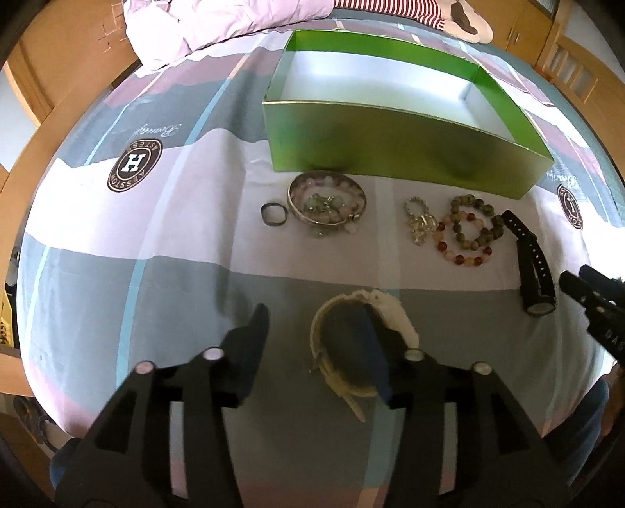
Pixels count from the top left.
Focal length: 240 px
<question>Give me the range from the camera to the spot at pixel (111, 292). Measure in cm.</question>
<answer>15.2 centimetres</answer>
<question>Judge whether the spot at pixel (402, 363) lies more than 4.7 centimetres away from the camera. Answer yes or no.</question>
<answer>Yes</answer>
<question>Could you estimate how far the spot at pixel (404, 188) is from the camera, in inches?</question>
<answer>7.7 inches</answer>
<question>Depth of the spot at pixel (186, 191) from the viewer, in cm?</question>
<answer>18.4 centimetres</answer>
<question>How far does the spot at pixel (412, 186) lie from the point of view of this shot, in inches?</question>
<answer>7.7 inches</answer>
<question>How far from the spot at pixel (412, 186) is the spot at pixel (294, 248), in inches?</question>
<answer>4.6 inches</answer>
